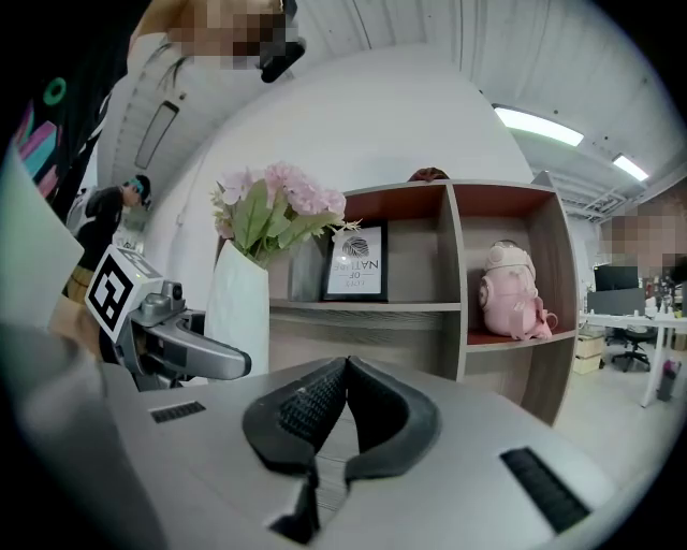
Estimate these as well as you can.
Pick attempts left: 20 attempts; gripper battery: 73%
i need the depth for point (351, 319)
In cm, please. Roughly is fine. Reply in plain English.
Answer:
The camera is separated from point (351, 319) by 40cm.
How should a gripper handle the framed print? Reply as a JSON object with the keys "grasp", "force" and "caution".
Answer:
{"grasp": "hold it by the edges of the frame", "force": "gentle", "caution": "avoid pressing on the front or tipping it over"}
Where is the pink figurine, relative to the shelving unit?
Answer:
The pink figurine is in the right-hand compartment of the shelving unit.
Depth-wise, which is further back, point (476, 341) or point (430, 351)? Reply in plain English.
Answer:
Comparing point (476, 341) with point (430, 351), the object at greater depth is point (430, 351).
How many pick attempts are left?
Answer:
There are 20 pick attempts left.
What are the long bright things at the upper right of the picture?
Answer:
Ceiling lights
Need the farther of the point at (238, 313) and point (403, 223) from the camera. Reply in plain English.
Answer:
Comparing point (403, 223) and the point at (238, 313), the more distant object is point (403, 223).
Which of point (280, 176) and point (407, 144) is at the front, depth-wise? Reply in plain English.
Answer:
Comparing point (280, 176) with point (407, 144), the nearer to the camera is point (280, 176).
